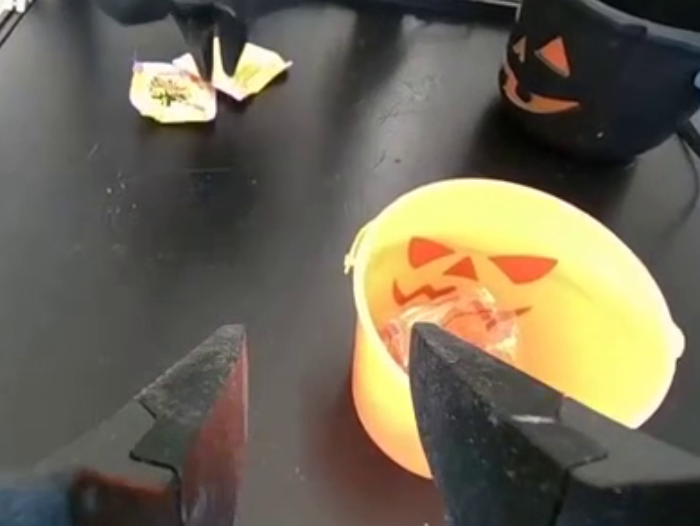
**Is the gripper's fingertip position past the orange pumpkin-faced cup after moving 39 centimeters forward?**
Yes

**Based on the image, should the gripper go left or right to retreat from the yellow candy wrapper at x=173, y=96?**
right

**To end up at the yellow candy wrapper, should the orange pumpkin-faced cup be nudged left or right?**
left

**If someone slid the yellow candy wrapper over to the orange pumpkin-faced cup, would it travel up or down in the frame?**
down

**The yellow candy wrapper doesn't move, so does the orange pumpkin-faced cup have to travel farther from the camera or closer to the camera to get to it?**
farther

